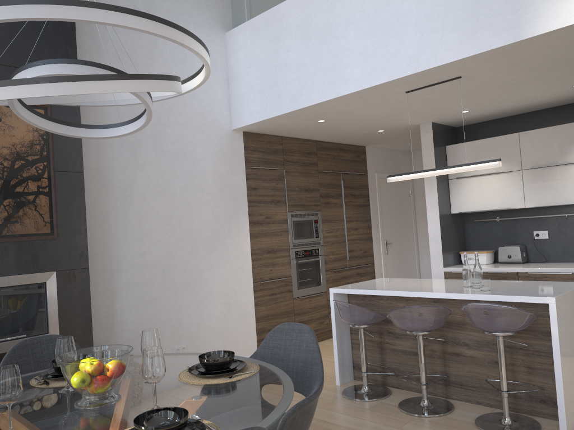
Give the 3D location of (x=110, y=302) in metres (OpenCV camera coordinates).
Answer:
(-1.50, 0.74, 4.22)

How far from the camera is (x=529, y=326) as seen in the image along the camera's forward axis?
3397mm

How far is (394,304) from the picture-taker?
163 inches

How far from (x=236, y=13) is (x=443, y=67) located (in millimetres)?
2629

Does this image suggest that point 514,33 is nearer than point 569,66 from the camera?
Yes

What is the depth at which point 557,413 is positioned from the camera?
3.29 meters

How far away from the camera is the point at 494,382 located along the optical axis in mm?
3578

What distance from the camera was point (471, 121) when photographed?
5.76 m

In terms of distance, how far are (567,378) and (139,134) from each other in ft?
12.6

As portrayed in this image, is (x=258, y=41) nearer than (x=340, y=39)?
No

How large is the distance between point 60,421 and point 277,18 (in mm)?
4066

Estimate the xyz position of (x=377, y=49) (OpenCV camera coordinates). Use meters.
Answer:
(0.72, -1.32, 3.97)

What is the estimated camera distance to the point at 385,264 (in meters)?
7.10

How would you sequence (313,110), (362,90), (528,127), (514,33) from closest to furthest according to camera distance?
(514,33) → (362,90) → (313,110) → (528,127)

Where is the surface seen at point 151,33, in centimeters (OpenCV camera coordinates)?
(-44, -59, 162)

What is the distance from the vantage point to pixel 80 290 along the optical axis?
373 centimetres

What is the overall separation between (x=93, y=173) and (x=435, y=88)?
298 centimetres

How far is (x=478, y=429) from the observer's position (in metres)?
3.25

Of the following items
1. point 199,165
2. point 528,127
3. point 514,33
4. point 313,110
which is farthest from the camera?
point 528,127

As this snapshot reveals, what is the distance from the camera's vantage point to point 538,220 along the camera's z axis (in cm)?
541

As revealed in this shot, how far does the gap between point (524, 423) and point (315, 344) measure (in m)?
1.79

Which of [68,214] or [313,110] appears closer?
[68,214]

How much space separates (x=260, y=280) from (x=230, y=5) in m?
3.01
